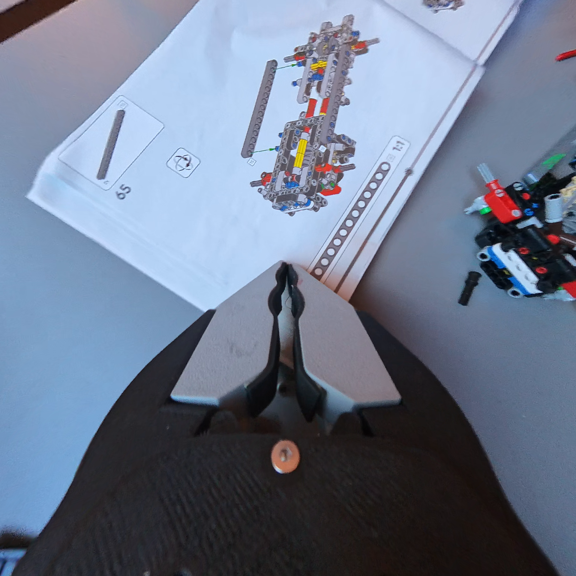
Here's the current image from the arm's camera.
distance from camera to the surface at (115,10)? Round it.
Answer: The z-distance from the camera to the surface at (115,10) is 7 inches.
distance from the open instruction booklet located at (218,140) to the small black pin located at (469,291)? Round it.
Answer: The distance of the open instruction booklet located at (218,140) from the small black pin located at (469,291) is about 8 inches.
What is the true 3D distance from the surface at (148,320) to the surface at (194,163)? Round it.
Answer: As the crow flies, the surface at (148,320) to the surface at (194,163) is 4 inches.
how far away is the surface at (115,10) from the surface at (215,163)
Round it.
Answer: The estimated distance from the surface at (115,10) to the surface at (215,163) is 6 inches.
